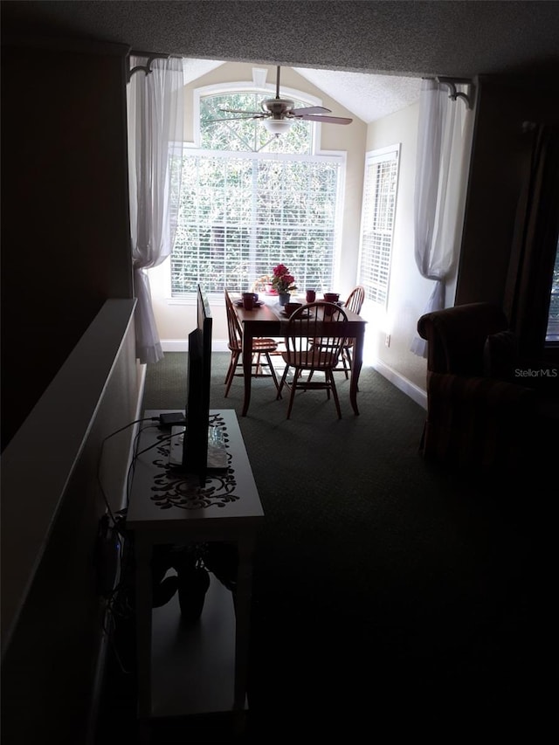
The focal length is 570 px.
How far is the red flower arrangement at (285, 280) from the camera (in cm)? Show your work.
Endpoints: (282, 263), (282, 293)
True size ~ 26.0 cm
Apparent size = 293 - 263 = 30 px
Distance from the camera = focal length * true size / apparent size = 570 * 26.0 / 30 = 494.0 cm
